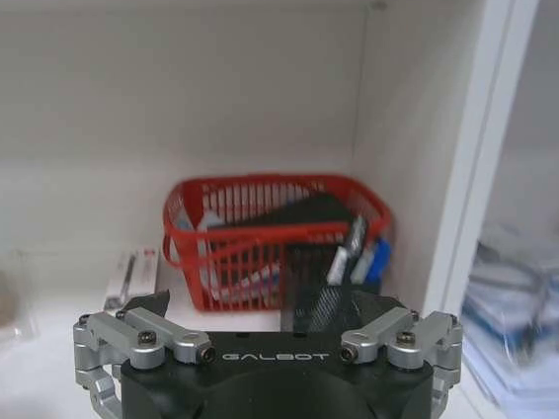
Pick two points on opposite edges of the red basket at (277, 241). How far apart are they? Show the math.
Physical span ≈ 23.3 cm
Endpoints: (163, 244), (374, 240)
Span in pixels = √((374 - 163)² + (244 - 240)²) = 211 px
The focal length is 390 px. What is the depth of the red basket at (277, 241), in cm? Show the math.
Depth = focal length · physical span / span in pixels = 390 · 23.3 / 211 = 43.1 cm
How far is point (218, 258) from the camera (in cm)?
39.9
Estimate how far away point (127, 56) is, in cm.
48.4
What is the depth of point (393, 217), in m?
0.430
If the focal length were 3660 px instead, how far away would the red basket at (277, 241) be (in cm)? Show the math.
Depth = focal length · physical span / span in pixels = 3660 · 23.3 / 211 = 404.2 cm
